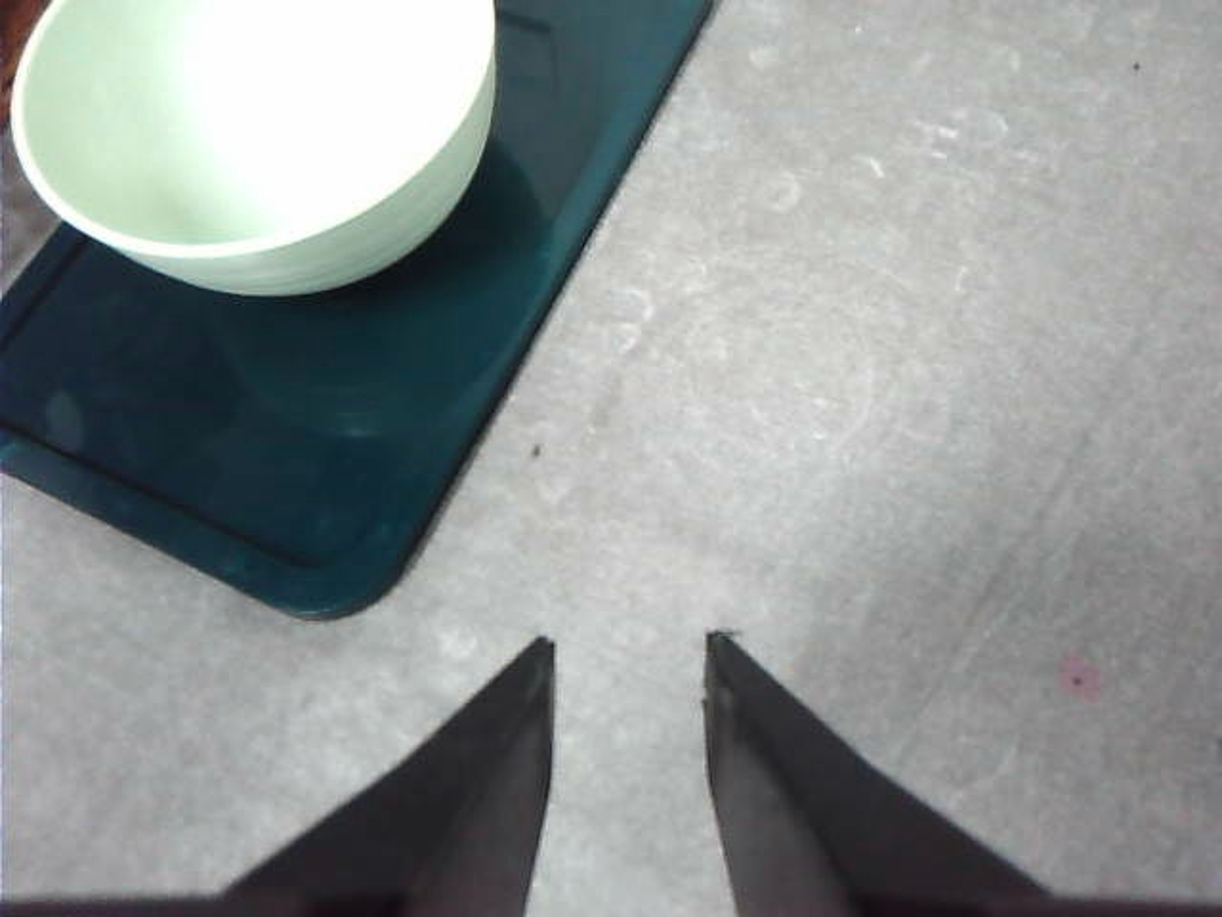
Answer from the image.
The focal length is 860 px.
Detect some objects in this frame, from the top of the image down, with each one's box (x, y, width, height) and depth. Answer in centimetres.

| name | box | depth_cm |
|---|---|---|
| light green bowl | [11, 0, 484, 294] | 27.5 |
| dark green tray | [0, 0, 708, 619] | 25.7 |

